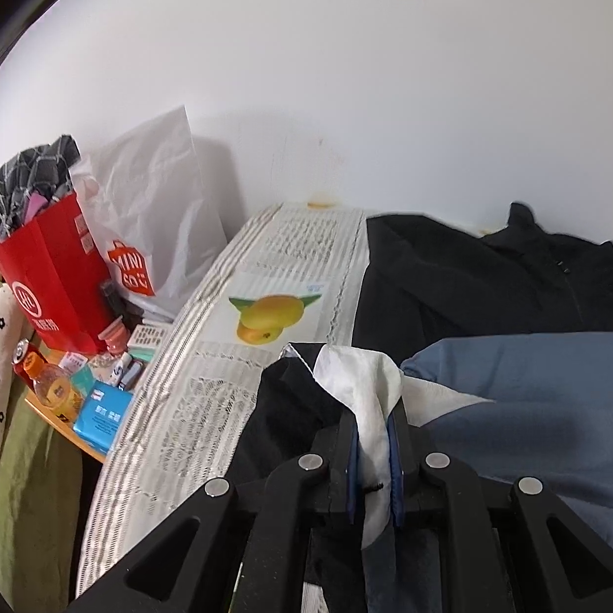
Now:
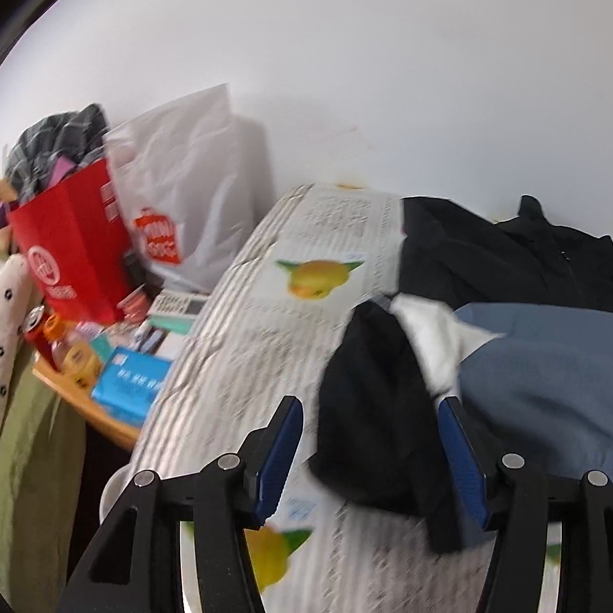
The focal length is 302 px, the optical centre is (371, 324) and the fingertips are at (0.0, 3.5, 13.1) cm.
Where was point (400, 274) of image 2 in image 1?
[357, 308]
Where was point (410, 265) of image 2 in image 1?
[370, 297]
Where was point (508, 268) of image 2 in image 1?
[492, 289]
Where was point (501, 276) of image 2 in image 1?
[482, 301]
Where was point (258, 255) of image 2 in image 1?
[213, 292]
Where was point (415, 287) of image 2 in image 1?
[374, 323]
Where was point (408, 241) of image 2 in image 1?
[370, 269]
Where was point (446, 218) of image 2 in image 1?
[417, 237]
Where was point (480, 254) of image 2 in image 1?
[458, 276]
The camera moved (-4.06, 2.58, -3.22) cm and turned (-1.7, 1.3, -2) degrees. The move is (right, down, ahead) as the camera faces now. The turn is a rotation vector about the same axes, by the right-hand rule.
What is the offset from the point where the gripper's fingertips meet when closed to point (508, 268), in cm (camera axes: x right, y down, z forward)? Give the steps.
Match in image 1: (492, 289)
Lens distortion: too large to triangulate
Estimated depth ≈ 30.1 cm
Right of the camera ≈ 15.0 cm
Down from the camera ≈ -6.2 cm
Offset = (right, down, depth) − fingertips = (15.0, -6.2, 30.1) − (0.0, 3.5, 13.1) = (15.0, -9.7, 17.0) cm
Would the fingertips close on that exact spot? no
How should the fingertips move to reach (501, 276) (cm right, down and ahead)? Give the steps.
Match in image 1: (482, 301)
Lens distortion: too large to triangulate
Estimated depth ≈ 29.1 cm
Right of the camera ≈ 13.6 cm
Down from the camera ≈ -5.0 cm
Offset = (right, down, depth) − fingertips = (13.6, -5.0, 29.1) − (0.0, 3.5, 13.1) = (13.6, -8.5, 16.0) cm
Would the fingertips close on that exact spot? no
